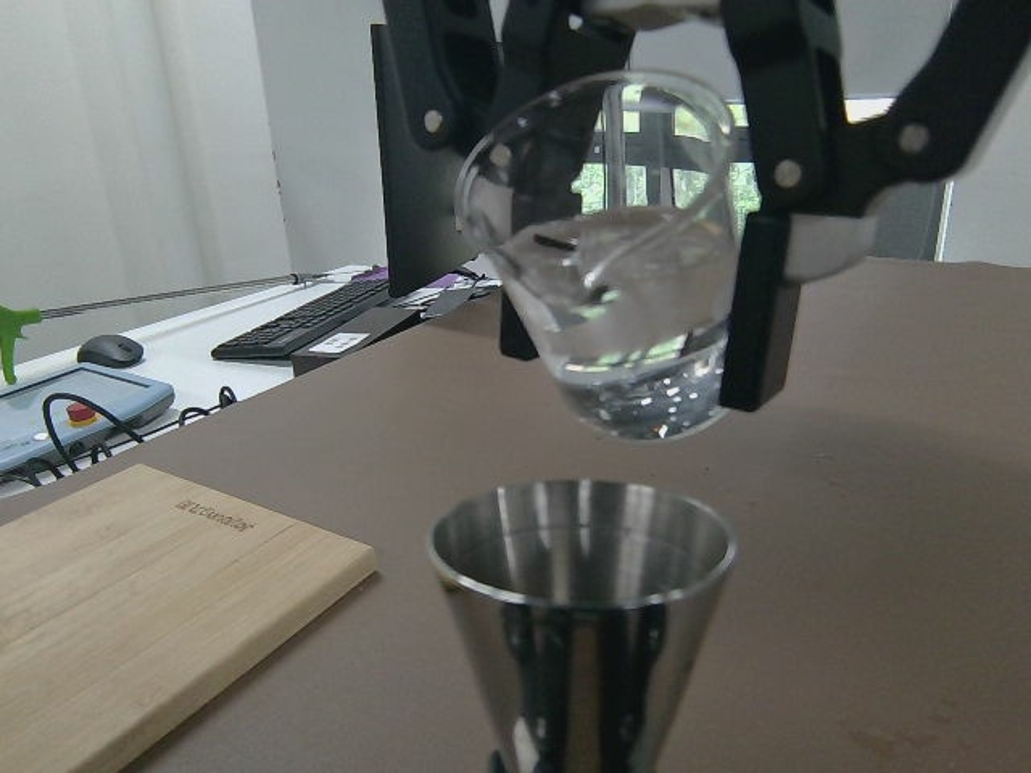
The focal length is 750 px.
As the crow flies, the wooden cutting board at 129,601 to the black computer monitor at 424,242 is 26.3 inches.
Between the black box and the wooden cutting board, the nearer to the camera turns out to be the wooden cutting board.
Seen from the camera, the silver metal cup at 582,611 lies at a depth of 4.2 inches.
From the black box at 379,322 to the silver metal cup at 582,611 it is 40.1 inches.
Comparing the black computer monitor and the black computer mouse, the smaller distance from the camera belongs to the black computer monitor.
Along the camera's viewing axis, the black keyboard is 45.9 inches out.
